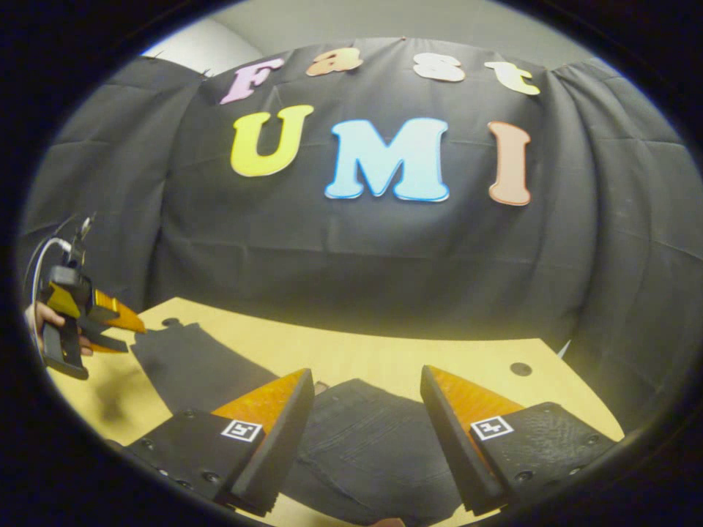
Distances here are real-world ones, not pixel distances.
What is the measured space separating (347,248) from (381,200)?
188mm

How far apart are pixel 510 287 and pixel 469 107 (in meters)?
0.67

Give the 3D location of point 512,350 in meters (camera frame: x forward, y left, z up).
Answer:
(0.455, -0.409, -0.254)

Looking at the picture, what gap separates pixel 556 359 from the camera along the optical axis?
0.37 metres

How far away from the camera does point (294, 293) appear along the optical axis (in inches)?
29.90

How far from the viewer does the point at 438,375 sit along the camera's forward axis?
0.398 ft

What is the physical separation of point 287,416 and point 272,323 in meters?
0.59

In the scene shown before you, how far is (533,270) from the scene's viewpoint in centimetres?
56.8

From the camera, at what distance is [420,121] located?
569 millimetres

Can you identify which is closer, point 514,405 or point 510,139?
point 514,405

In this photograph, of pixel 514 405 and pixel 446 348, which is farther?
pixel 446 348

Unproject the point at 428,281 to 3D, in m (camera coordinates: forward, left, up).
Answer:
(0.657, -0.224, -0.059)

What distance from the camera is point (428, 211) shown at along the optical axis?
2.033ft

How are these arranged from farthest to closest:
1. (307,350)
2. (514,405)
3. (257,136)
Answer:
(257,136) > (307,350) > (514,405)

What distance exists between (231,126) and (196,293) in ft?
2.63

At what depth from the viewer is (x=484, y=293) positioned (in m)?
0.62

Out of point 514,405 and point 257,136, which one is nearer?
point 514,405

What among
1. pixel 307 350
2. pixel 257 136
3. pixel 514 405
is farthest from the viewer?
pixel 257 136

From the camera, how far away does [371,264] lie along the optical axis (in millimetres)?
684

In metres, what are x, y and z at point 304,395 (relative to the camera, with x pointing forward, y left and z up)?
(0.116, 0.029, -0.088)

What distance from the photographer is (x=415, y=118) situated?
1.877 feet

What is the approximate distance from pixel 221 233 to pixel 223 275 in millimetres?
181

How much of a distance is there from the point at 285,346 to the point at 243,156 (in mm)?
736
